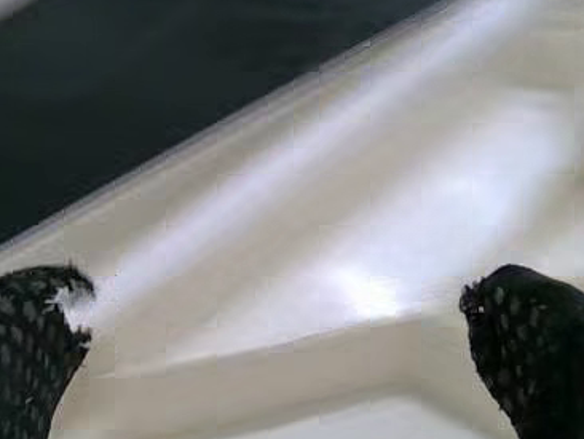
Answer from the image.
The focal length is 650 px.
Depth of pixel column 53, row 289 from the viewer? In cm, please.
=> 8.8 centimetres.
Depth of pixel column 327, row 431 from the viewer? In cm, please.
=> 18.5 centimetres.
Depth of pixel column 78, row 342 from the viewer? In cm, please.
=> 9.3 centimetres.
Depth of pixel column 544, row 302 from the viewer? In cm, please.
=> 8.6 centimetres.
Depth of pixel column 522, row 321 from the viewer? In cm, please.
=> 8.9 centimetres.
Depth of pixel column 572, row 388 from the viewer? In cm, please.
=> 7.7 centimetres.
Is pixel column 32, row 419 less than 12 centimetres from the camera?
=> Yes.
